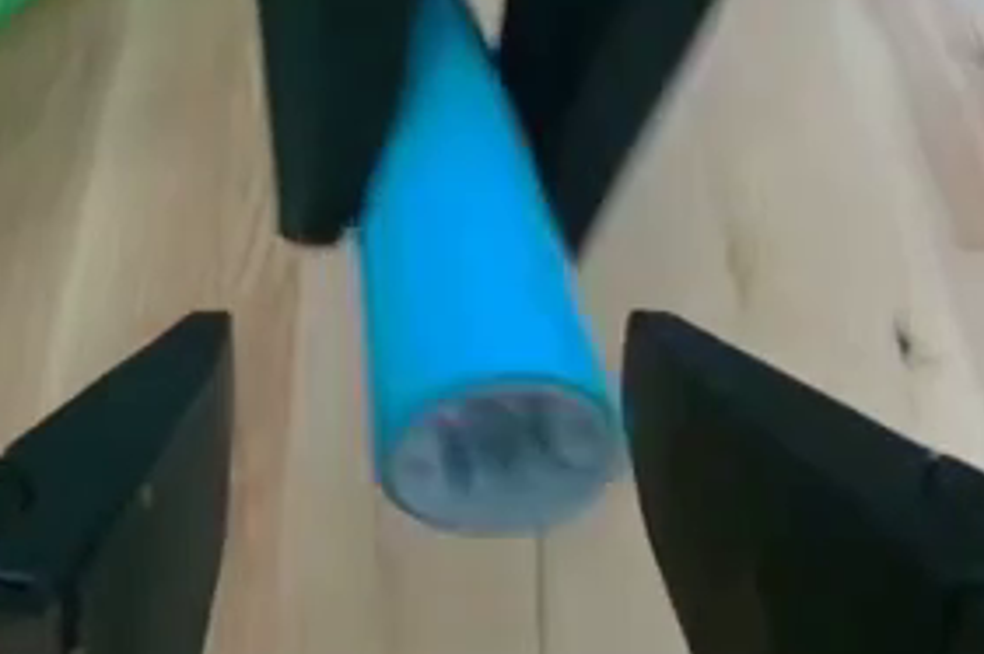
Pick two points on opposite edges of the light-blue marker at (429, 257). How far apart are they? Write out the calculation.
True span ≈ 1.6 cm
Endpoints: (363, 280), (549, 217)
Span in pixels = sqrt((549 - 363)^2 + (280 - 217)^2) = 196 px
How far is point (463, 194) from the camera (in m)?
0.094
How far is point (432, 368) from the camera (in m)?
0.080
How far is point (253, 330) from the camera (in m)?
0.211
